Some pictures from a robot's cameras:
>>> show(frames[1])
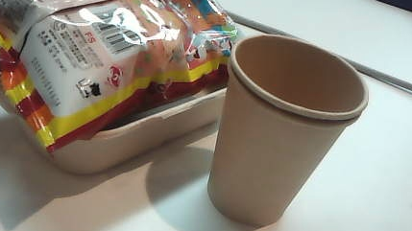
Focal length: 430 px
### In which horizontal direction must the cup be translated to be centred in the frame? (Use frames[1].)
left

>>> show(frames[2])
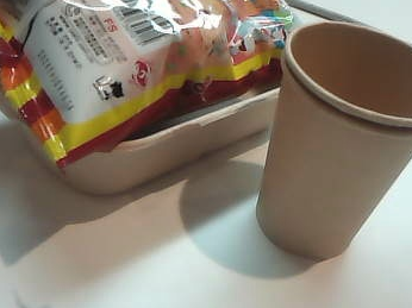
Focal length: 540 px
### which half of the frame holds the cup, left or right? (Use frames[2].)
right

